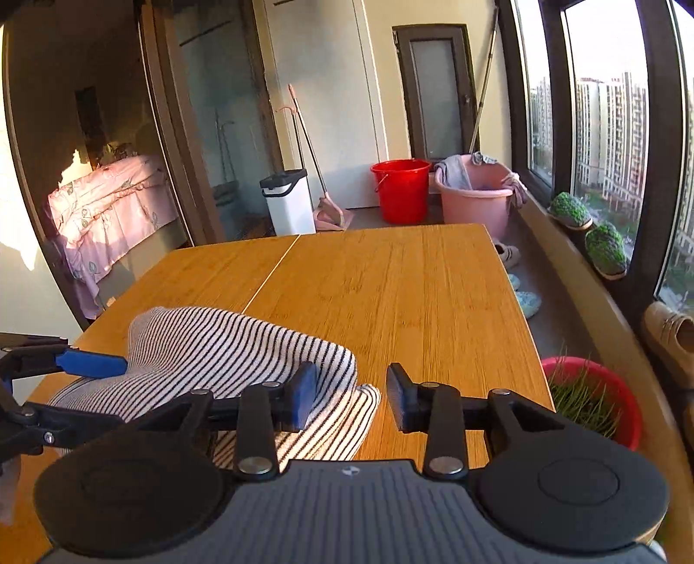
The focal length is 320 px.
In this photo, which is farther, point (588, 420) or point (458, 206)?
point (458, 206)

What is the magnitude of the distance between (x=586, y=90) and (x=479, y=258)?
103.6cm

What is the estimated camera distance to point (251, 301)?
362 mm

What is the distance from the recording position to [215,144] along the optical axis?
1.763m

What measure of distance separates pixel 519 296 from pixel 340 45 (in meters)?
1.710

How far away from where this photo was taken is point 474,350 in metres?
0.240

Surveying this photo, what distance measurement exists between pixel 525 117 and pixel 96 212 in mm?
2359

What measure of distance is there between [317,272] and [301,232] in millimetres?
1379

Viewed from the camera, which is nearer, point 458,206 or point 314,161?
point 458,206

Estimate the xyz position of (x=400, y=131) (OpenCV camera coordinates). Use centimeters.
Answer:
(29.9, -100.9, 179.3)

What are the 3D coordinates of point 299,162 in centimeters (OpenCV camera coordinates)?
(-33.7, -84.6, 193.0)

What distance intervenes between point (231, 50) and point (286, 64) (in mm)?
417

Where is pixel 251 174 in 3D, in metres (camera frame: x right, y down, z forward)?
(-0.653, -0.786, 1.929)

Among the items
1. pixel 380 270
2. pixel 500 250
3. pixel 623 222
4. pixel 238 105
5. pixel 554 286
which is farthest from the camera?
pixel 238 105

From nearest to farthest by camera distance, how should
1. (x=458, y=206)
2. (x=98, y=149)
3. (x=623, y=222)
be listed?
1. (x=623, y=222)
2. (x=458, y=206)
3. (x=98, y=149)

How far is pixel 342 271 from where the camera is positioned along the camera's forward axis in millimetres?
379

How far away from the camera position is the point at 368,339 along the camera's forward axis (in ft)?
0.896

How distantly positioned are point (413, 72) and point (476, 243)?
173.2cm

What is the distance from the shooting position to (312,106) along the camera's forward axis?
1761mm

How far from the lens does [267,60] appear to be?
1612mm

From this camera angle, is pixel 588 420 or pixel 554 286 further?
pixel 554 286

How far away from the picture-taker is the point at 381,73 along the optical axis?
1596 millimetres

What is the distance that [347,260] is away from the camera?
1.319 ft
